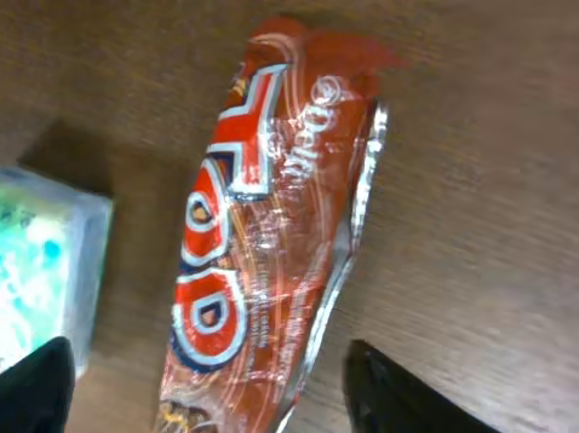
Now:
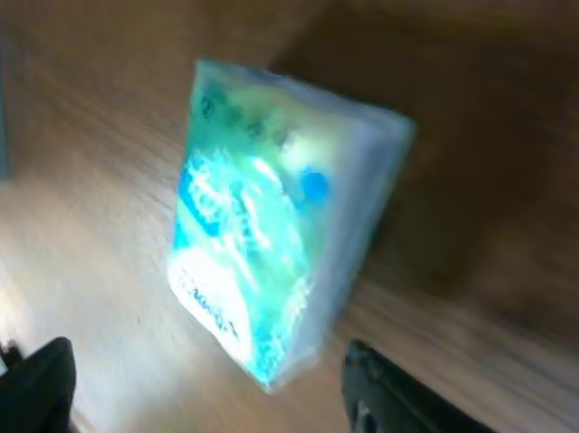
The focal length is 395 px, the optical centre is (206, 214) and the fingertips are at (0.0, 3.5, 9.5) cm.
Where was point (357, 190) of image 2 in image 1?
[84, 250]
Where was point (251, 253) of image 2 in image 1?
[18, 304]
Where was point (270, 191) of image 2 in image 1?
[25, 259]
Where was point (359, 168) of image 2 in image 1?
[81, 237]
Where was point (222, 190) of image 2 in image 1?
out of view
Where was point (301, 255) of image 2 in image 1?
[54, 300]
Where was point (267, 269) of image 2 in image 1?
[33, 313]
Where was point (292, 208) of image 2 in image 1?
[41, 268]
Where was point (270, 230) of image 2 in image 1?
[30, 286]
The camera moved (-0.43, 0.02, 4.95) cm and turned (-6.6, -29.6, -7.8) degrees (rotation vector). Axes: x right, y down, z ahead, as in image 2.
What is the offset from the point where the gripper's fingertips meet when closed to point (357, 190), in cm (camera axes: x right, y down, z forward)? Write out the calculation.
In image 1: (84, 250)
Lens distortion: small
Without the rotation = (84, 250) rotated by (6.6, 29.6, 7.8) degrees = (292, 201)
Shift in x = 292 − 357 = -65 px
Pixels from centre = 292 − 206 = 86 px
Depth = (focal length × move right − pixels from centre × move ahead) / shift = (395 × (-0.43) − 86 × 4.95) / (-65) = (-169.85 − 425.7) / (-65) = -595.55 / (-65) = 9.2 cm
Right of the camera = (x − centre x) × depth / focal length = (357 − 206) × 9.2 / 395 = 3.5 cm
Down from the camera = (y − centre y) × depth / focal length = (190 − 214) × 9.2 / 395 = -0.6 cm
Offset = (right, down, depth) − fingertips = (3.5, -0.6, 9.2) − (0.0, 3.5, 9.5) = (3.5, -4.1, -0.3) cm
Would the fingertips close on that exact spot? no
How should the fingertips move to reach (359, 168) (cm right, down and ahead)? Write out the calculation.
In image 1: (81, 237)
Lens distortion: small
Without the rotation = (81, 237) rotated by (6.6, 29.6, 7.8) degrees = (291, 188)
Shift in x = 291 − 359 = -68 px
Pixels from centre = 291 − 206 = 85 px
Depth = (focal length × move right − pixels from centre × move ahead) / shift = (395 × (-0.43) − 85 × 4.95) / (-68) = (-169.85 − 420.75) / (-68) = -590.6 / (-68) = 8.7 cm
Right of the camera = (x − centre x) × depth / focal length = (359 − 206) × 8.7 / 395 = 3.4 cm
Down from the camera = (y − centre y) × depth / focal length = (168 − 214) × 8.7 / 395 = -1.0 cm
Offset = (right, down, depth) − fingertips = (3.4, -1.0, 8.7) − (0.0, 3.5, 9.5) = (3.4, -4.5, -0.8) cm
Would the fingertips close on that exact spot? no
